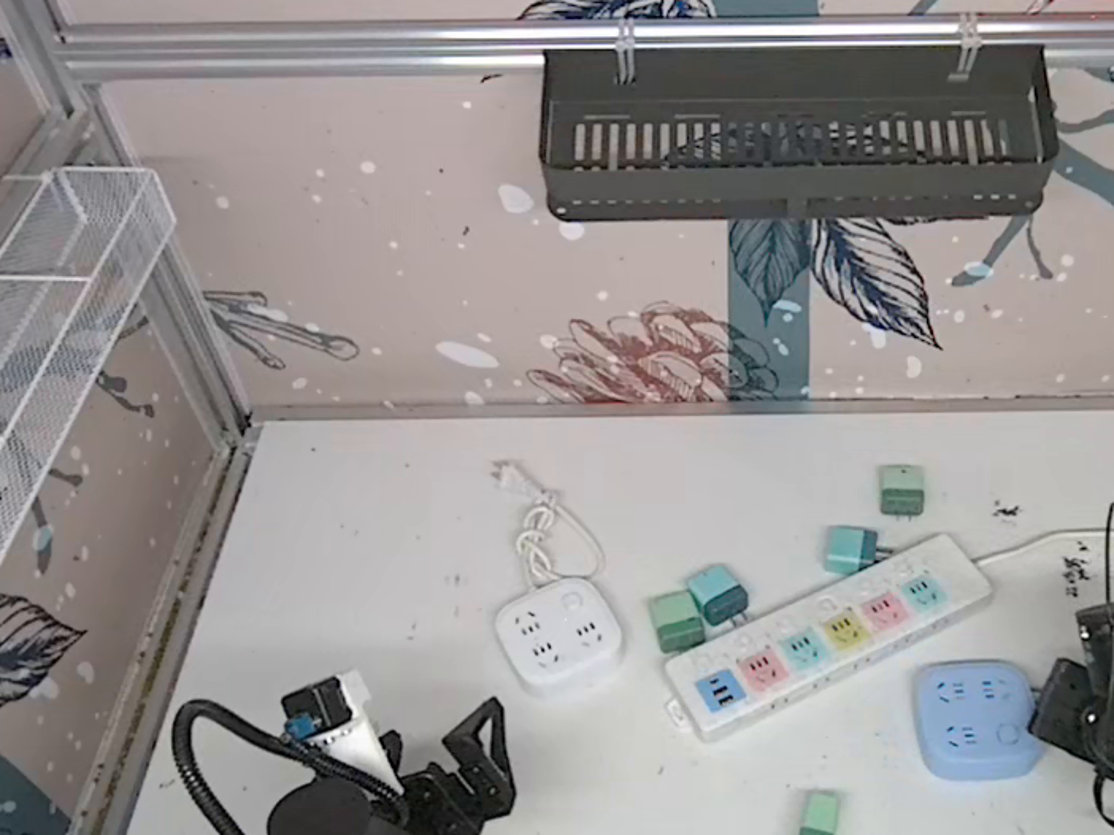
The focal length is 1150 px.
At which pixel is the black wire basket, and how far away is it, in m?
(667, 140), 1.079 m
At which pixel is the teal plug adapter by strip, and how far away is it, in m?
(846, 550), 1.090 m
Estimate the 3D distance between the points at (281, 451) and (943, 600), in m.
0.702
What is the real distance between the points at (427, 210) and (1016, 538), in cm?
64.3
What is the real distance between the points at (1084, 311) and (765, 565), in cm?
43.7
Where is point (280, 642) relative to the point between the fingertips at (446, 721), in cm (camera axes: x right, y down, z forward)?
-19.5, -3.8, 18.5
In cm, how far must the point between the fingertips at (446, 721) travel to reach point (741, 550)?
35.3
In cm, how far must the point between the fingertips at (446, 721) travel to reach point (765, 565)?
35.5
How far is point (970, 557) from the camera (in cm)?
107.7
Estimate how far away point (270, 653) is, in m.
1.045
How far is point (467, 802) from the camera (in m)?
0.780
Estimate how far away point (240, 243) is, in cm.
111.6
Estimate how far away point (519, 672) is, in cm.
100.7
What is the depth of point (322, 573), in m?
1.107
